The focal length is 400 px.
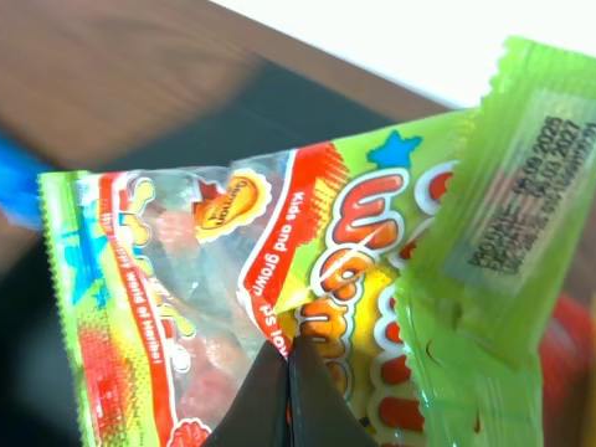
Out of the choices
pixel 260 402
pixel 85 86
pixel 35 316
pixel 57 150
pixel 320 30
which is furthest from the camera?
pixel 320 30

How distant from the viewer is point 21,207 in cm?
30.2

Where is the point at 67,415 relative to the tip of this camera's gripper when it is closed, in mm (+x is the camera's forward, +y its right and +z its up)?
(160, -146, -91)

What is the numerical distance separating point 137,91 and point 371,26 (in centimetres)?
27.4

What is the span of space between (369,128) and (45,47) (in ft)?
1.17

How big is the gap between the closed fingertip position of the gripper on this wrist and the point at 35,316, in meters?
0.26

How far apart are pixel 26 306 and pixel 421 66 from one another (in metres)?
0.45

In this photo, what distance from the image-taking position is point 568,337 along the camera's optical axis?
1.076 feet

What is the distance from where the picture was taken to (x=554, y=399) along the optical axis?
32.1 cm

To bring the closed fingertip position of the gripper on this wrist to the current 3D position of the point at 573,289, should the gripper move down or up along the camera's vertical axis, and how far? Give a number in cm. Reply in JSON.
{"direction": "down", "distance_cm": 2.5}

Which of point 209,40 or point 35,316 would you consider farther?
point 209,40

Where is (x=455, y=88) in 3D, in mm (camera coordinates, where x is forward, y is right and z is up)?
(448, 173, 148)

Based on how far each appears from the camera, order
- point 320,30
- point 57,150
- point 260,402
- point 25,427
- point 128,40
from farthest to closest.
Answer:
point 320,30 > point 128,40 > point 57,150 > point 25,427 > point 260,402

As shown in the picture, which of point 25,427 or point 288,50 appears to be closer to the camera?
point 25,427

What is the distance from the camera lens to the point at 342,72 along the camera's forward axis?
45.1 centimetres

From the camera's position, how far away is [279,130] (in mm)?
403

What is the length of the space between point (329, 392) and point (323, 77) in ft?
1.38

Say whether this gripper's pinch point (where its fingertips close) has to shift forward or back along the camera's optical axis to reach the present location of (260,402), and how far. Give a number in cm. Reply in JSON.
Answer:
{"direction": "back", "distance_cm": 2.9}

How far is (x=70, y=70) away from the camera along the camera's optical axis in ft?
1.34

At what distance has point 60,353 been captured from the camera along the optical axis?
26.9 centimetres

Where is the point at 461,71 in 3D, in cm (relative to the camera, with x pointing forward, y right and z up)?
(45.3, 18.2, 17.0)

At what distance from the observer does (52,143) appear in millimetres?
367

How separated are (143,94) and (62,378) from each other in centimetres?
27.4

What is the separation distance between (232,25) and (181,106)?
0.438ft

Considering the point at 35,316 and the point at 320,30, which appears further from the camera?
the point at 320,30

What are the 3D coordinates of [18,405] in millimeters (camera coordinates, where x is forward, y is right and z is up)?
(252, -182, -118)

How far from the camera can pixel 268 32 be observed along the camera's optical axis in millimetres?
465
